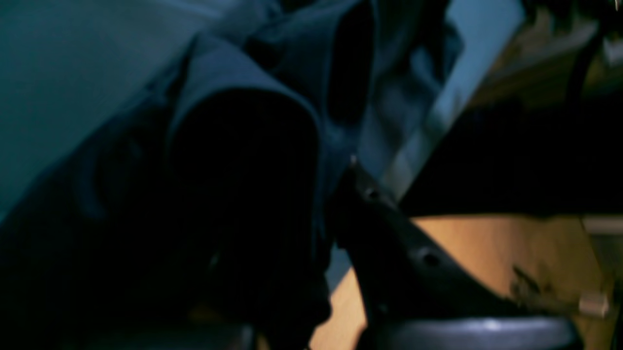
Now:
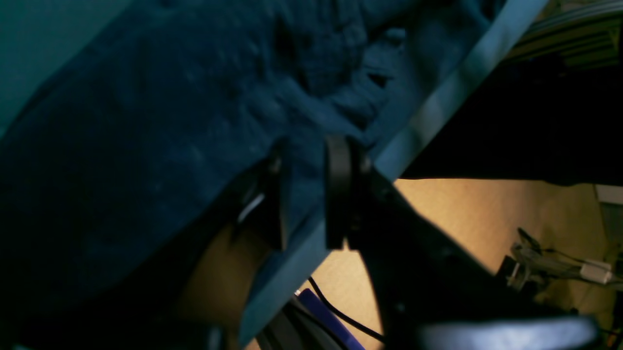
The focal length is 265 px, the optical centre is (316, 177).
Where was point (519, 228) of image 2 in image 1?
[513, 266]
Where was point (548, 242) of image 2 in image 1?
[544, 278]
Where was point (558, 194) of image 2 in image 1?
[545, 227]
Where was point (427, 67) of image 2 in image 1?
[392, 129]
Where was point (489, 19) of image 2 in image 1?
[441, 83]
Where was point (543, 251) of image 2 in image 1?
[541, 289]
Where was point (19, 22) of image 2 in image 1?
[27, 118]
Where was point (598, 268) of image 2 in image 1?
[595, 300]
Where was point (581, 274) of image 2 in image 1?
[580, 309]
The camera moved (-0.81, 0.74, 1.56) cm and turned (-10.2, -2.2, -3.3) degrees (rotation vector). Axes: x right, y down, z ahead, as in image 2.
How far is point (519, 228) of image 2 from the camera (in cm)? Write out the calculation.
Same point in image 1: (513, 266)
Lens distortion: small
Without the rotation = (513, 266) rotated by (10.2, 2.2, 3.3) degrees = (515, 229)
Parallax in x = 515 − 519 = -4 px, too small to triangulate
Depth ≈ 160.8 cm
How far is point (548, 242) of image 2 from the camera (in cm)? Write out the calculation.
Same point in image 1: (544, 278)
Lens distortion: small
Without the rotation = (544, 278) rotated by (10.2, 2.2, 3.3) degrees = (544, 242)
Parallax in x = 544 − 548 = -4 px, too small to triangulate
Depth ≈ 177.3 cm
